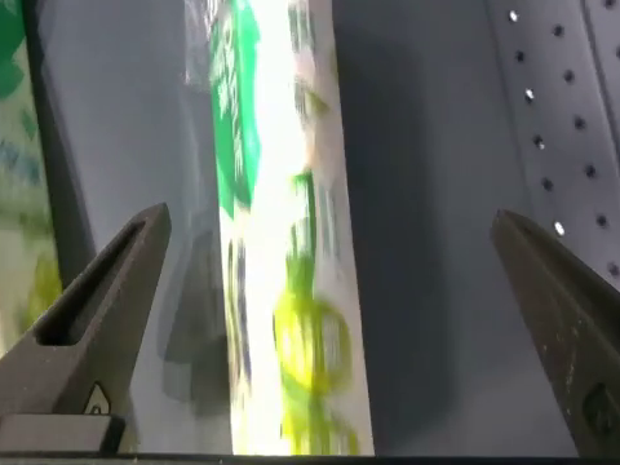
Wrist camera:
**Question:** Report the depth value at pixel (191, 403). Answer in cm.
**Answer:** ~16.7 cm

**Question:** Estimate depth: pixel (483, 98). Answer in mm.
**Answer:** ~234 mm

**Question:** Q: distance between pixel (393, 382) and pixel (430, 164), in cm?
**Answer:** ~11.0 cm

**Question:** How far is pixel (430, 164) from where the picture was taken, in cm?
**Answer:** ~21.9 cm

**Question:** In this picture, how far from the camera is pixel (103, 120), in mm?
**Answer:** ~168 mm

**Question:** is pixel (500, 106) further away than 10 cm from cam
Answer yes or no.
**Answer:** yes

